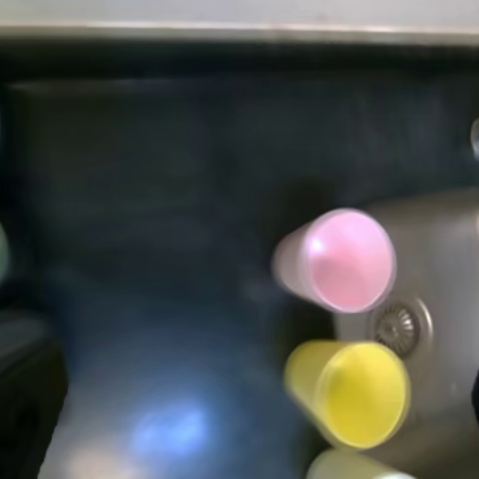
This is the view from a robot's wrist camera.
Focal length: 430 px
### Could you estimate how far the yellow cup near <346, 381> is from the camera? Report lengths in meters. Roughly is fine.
about 0.37m

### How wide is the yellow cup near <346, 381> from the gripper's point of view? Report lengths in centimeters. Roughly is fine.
about 10cm

